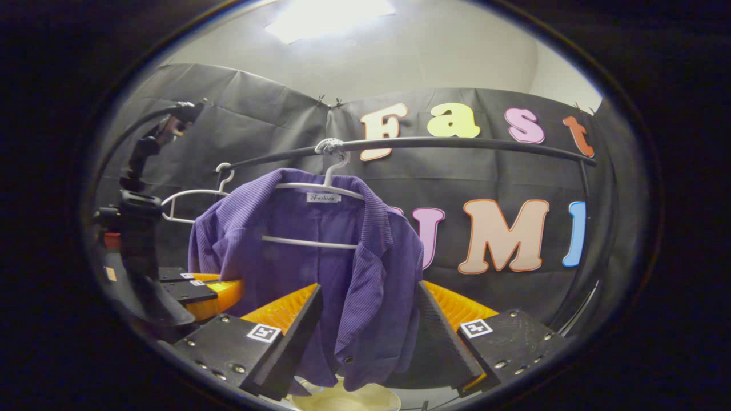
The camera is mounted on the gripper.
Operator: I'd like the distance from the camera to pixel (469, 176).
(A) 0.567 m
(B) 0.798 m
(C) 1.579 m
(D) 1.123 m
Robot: A
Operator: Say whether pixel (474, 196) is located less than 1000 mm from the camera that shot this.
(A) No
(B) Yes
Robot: B
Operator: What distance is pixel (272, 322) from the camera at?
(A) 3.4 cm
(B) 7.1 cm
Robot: B
